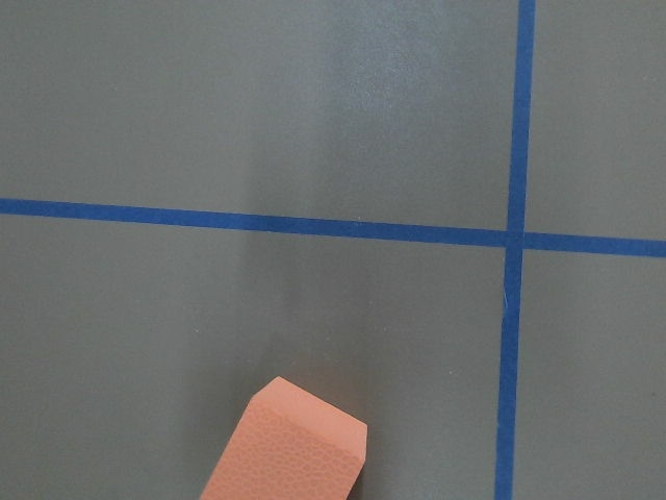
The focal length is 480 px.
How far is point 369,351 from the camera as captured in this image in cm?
28.7

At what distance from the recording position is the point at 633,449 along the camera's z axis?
27.1 centimetres

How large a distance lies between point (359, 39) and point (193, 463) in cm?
28.0

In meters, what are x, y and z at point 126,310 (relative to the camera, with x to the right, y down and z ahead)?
(-0.129, 0.039, 0.300)

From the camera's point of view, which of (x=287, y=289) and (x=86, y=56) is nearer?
(x=287, y=289)

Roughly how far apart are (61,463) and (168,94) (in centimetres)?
24.0

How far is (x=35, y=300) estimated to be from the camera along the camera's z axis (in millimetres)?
305

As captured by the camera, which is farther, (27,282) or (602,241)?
(27,282)

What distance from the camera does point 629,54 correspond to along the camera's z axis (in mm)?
289

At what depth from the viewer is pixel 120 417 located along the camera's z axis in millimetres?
294

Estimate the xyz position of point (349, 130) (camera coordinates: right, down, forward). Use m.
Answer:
(0.010, -0.073, 0.298)

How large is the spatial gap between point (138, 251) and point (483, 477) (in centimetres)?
24.7

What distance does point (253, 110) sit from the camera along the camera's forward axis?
0.30 metres

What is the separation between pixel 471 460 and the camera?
0.28 m

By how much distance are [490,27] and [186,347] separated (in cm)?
27.2

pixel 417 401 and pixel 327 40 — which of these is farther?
pixel 327 40

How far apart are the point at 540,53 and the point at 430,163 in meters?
0.10

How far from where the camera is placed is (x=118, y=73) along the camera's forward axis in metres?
0.31

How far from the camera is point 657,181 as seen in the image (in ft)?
0.93

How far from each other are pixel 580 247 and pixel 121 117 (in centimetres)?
29.6

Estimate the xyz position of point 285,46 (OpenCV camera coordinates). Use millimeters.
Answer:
(-30, -129, 306)
